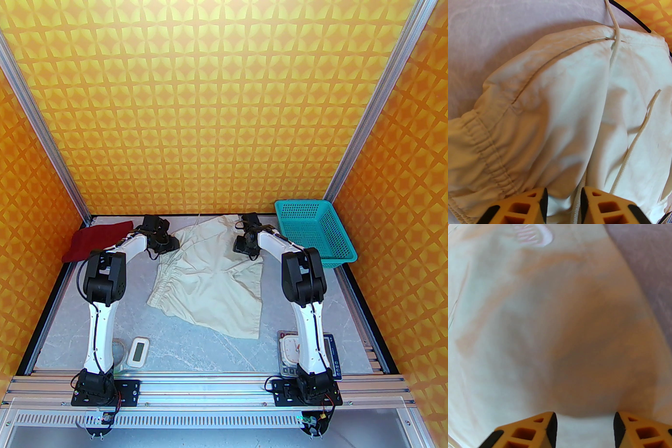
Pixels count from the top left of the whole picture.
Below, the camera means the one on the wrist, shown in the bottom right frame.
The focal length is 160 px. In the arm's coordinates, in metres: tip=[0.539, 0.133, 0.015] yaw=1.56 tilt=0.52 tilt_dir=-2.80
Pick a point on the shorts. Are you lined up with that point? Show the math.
Shorts: at (521, 321)
Spot straight below the gripper: (586, 409)
Offset right in the picture ~ -0.043 m
Offset up in the picture ~ 0.057 m
Picture right, in the arm's axes = (cos(yaw), sin(yaw)) = (cos(1.56), sin(1.56)) = (0.011, 1.000)
Picture up, in the arm's axes = (-sin(yaw), cos(yaw)) = (-1.000, 0.011)
Move = offset right * picture right + offset up * picture up = -0.043 * (0.011, 1.000) + 0.057 * (-1.000, 0.011) = (-0.057, -0.042) m
Target = tip + move = (0.539, 0.133) + (-0.057, -0.042) = (0.482, 0.091) m
Distance to move = sqrt((-0.057)**2 + (-0.042)**2) = 0.071 m
Lined up (within 0.02 m)? 0.071 >= 0.02, so no
